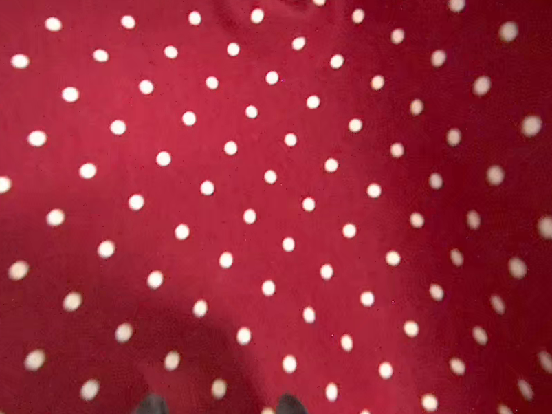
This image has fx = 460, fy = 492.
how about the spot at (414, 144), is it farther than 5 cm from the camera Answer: Yes
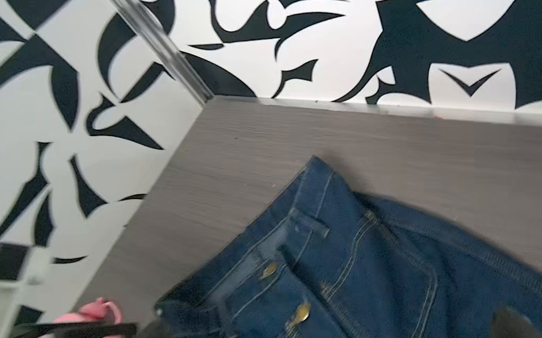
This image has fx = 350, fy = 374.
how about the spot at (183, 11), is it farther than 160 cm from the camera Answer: No
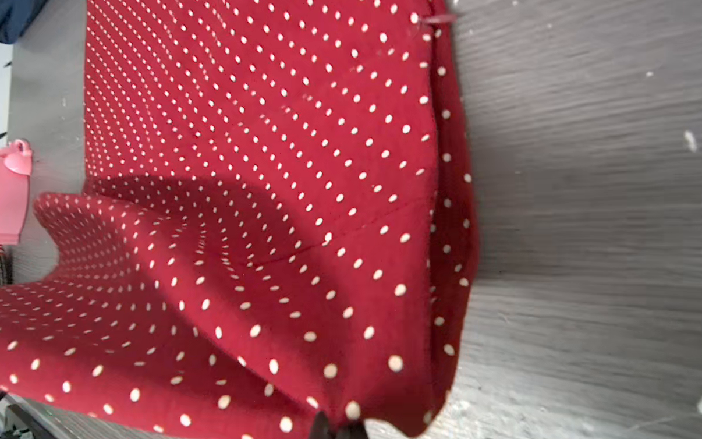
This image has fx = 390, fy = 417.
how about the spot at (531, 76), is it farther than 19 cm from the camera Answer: No
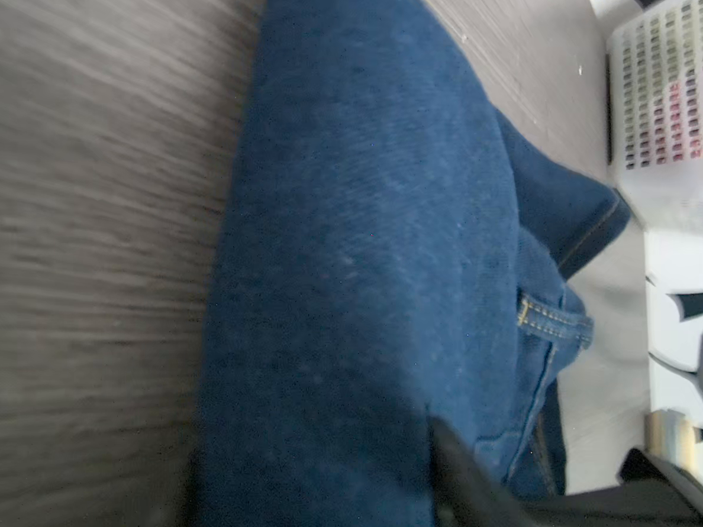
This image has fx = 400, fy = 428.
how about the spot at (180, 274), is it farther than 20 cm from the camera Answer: No
